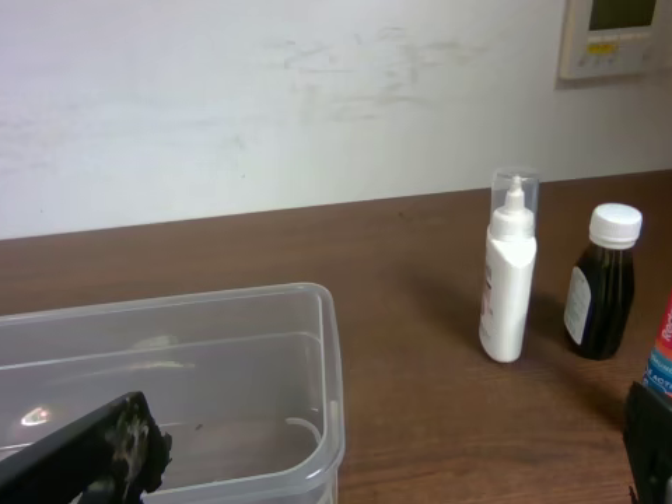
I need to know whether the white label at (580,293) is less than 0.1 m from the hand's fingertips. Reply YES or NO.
NO
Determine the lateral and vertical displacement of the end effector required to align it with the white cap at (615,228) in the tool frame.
right by 0.158 m; down by 0.038 m
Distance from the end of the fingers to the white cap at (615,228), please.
0.259 m
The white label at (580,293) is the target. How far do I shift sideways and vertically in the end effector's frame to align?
right by 0.150 m; down by 0.092 m
